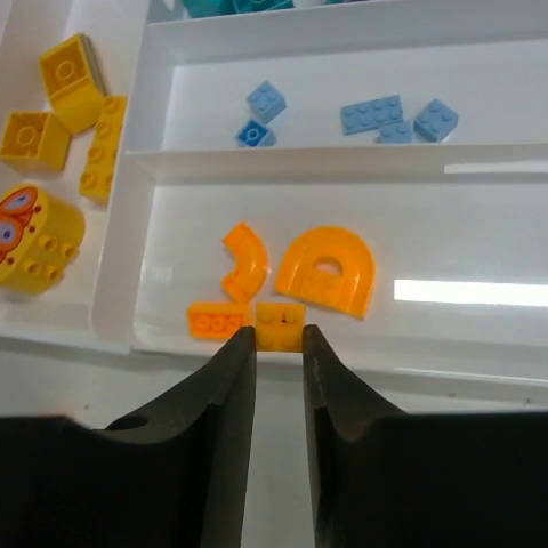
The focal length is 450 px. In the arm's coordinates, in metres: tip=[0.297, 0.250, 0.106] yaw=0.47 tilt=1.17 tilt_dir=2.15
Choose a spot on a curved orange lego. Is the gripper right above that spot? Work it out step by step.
Curved orange lego: pixel (345, 291)
Going straight down, the gripper lands at: (279, 335)
Error right in the picture ≈ 0.011 m
Error up in the picture ≈ 0.031 m
Picture right, in the arm's axes = (cos(yaw), sin(yaw)) = (cos(0.47), sin(0.47)) = (0.892, 0.453)
Picture up, in the arm's axes = (-sin(yaw), cos(yaw)) = (-0.453, 0.892)
Move = error right × picture right + error up × picture up = 0.011 × (0.892, 0.453) + 0.031 × (-0.453, 0.892) = (-0.004, 0.033) m
Target = tip + move = (0.297, 0.250) + (-0.004, 0.033) = (0.293, 0.283) m
Length of the move = √((-0.004)² + 0.033²) = 0.033 m
Lined up (within 0.02 m)? 0.033 ≥ 0.02, so no
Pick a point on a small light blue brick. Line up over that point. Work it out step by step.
Small light blue brick: pixel (266, 102)
Going straight down, the gripper lands at: (279, 335)
Error right in the picture ≈ -0.026 m
Error up in the picture ≈ 0.140 m
Picture right, in the arm's axes = (cos(yaw), sin(yaw)) = (cos(0.47), sin(0.47)) = (0.892, 0.453)
Picture up, in the arm's axes = (-sin(yaw), cos(yaw)) = (-0.453, 0.892)
Move = error right × picture right + error up × picture up = -0.026 × (0.892, 0.453) + 0.140 × (-0.453, 0.892) = (-0.087, 0.113) m
Target = tip + move = (0.297, 0.250) + (-0.087, 0.113) = (0.210, 0.363) m
Length of the move = √((-0.087)² + 0.113²) = 0.143 m
Lined up to begin with (within 0.02 m)? 0.143 ≥ 0.02, so no
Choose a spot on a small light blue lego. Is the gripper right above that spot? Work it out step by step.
Small light blue lego: pixel (436, 120)
Going straight down, the gripper lands at: (279, 335)
Error right in the picture ≈ 0.062 m
Error up in the picture ≈ 0.115 m
Picture right, in the arm's axes = (cos(yaw), sin(yaw)) = (cos(0.47), sin(0.47)) = (0.892, 0.453)
Picture up, in the arm's axes = (-sin(yaw), cos(yaw)) = (-0.453, 0.892)
Move = error right × picture right + error up × picture up = 0.062 × (0.892, 0.453) + 0.115 × (-0.453, 0.892) = (0.003, 0.131) m
Target = tip + move = (0.297, 0.250) + (0.003, 0.131) = (0.300, 0.381) m
Length of the move = √(0.003² + 0.131²) = 0.131 m
Lined up (within 0.02 m)? 0.131 ≥ 0.02, so no
